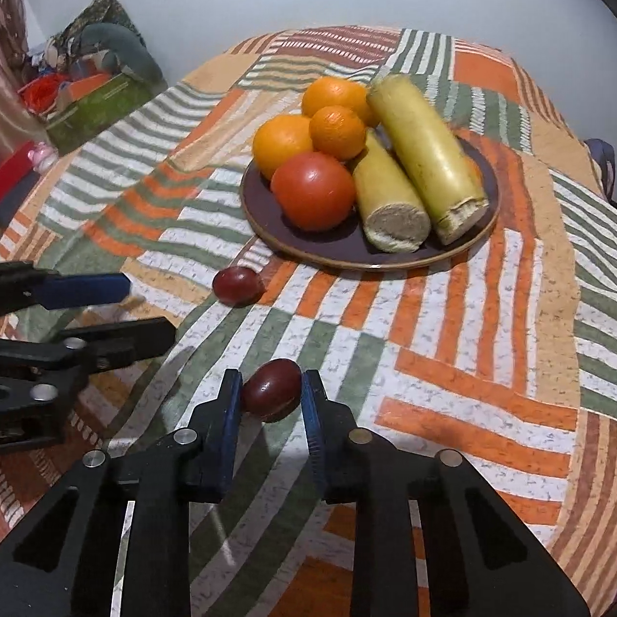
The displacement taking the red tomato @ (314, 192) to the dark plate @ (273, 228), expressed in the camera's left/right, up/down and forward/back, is 22 mm left, 13 mm down and 32 mm forward.
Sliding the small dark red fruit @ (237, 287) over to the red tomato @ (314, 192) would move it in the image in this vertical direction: up.
